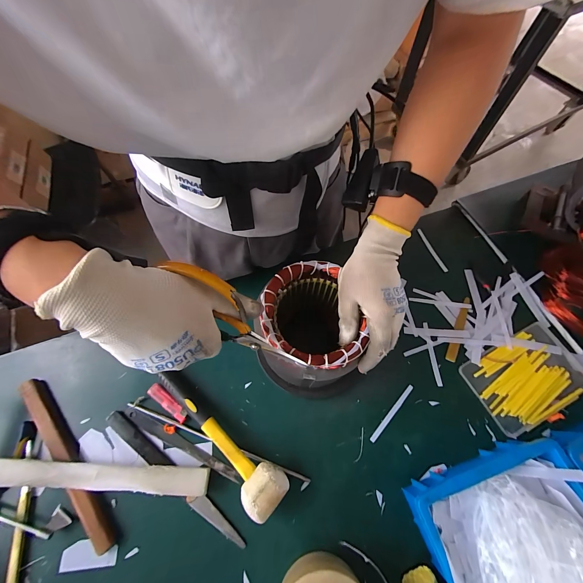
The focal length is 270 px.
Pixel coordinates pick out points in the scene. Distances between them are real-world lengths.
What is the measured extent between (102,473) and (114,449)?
0.125ft

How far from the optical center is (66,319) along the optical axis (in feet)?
0.56

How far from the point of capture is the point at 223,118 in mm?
207

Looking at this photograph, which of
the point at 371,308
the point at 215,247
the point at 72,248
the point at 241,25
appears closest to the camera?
the point at 241,25

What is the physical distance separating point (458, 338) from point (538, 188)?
413 mm

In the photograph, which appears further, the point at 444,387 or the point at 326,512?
the point at 444,387

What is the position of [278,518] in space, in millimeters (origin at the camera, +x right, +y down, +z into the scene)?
(-18, 320, 376)

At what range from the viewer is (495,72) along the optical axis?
24.5 cm

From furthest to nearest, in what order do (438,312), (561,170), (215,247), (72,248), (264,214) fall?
(561,170), (438,312), (215,247), (264,214), (72,248)

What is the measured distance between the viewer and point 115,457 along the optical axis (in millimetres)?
404

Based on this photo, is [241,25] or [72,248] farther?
[72,248]

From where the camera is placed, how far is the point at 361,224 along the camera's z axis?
0.63 m

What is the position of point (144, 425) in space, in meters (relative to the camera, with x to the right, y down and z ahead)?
(-0.231, 0.212, 0.420)

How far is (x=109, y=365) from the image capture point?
18.30 inches

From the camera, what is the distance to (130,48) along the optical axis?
15.7cm

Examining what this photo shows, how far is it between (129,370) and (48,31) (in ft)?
1.47

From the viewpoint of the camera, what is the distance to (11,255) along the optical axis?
158 mm

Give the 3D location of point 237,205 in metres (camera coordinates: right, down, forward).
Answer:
(-0.067, -0.107, 0.333)

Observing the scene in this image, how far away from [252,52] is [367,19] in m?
0.08

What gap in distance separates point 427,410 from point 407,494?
0.12 meters

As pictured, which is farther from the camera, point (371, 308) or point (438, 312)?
point (438, 312)

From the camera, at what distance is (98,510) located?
371 mm
